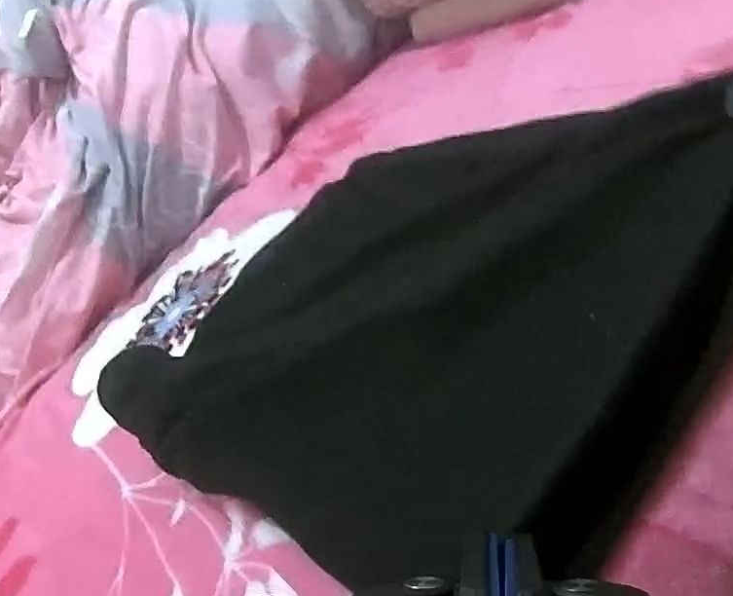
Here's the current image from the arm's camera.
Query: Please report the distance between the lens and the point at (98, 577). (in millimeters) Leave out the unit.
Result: 313
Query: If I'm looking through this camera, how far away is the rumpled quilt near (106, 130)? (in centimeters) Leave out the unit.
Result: 70.1
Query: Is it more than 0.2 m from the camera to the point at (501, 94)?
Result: Yes
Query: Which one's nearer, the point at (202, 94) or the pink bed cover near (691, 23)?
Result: pink bed cover near (691, 23)
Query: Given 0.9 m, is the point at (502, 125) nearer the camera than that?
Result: Yes
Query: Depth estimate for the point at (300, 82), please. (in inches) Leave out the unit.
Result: 29.7
